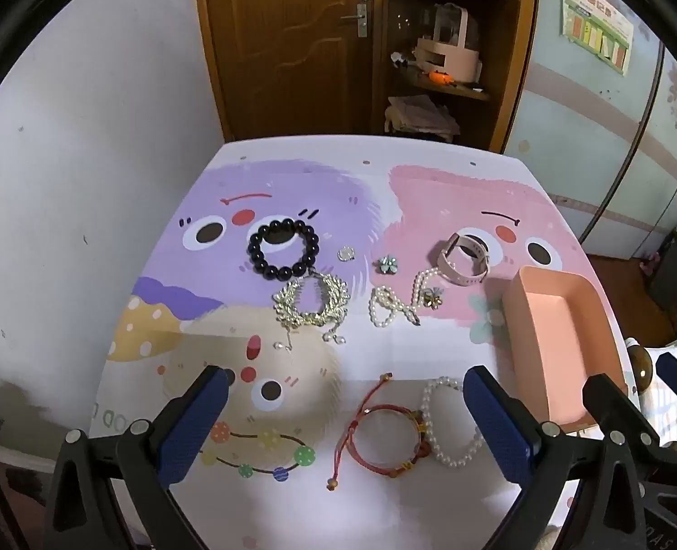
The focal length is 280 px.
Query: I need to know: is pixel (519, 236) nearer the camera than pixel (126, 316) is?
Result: no
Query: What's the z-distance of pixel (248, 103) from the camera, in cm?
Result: approx. 128.8 cm
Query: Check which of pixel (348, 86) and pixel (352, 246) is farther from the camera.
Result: pixel (348, 86)
